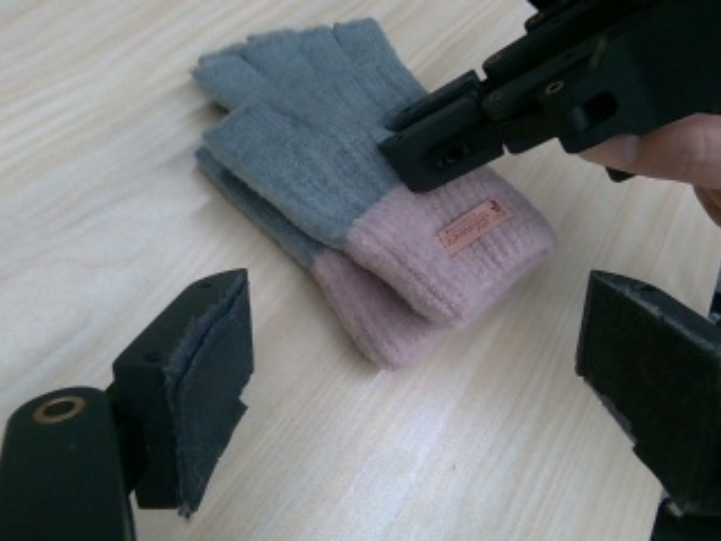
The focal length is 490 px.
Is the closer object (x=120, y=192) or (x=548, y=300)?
(x=120, y=192)

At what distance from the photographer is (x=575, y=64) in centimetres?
13.2

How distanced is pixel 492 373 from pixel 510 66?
124 millimetres

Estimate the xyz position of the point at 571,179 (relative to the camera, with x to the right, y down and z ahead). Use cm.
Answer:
(12.2, -5.3, 28.0)

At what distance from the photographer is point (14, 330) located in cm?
15.6

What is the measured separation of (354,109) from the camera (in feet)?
0.719

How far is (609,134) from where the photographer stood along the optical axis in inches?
5.14

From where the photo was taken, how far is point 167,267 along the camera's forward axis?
180mm

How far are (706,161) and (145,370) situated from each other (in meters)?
0.150

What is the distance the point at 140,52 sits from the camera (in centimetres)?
21.0

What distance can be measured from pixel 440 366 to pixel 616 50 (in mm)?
130

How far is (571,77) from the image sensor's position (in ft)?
0.429

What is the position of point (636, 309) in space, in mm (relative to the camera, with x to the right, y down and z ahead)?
(47, 7, 82)

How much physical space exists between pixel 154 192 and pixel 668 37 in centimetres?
17.2

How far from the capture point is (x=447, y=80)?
27.4 centimetres

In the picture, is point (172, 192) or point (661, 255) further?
point (661, 255)

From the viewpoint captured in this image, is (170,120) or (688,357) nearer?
(688,357)

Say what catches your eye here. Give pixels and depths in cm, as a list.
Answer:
- small orange tag (472, 226): 18.9 cm
